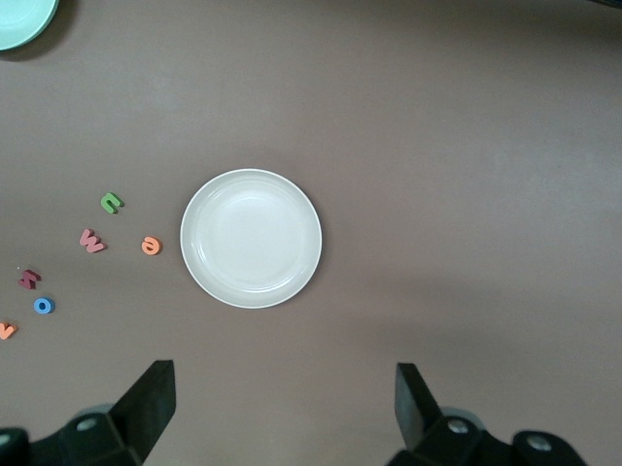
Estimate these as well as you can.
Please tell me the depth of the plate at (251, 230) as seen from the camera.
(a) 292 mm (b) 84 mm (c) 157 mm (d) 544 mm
d
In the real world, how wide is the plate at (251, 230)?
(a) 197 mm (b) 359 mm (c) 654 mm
a
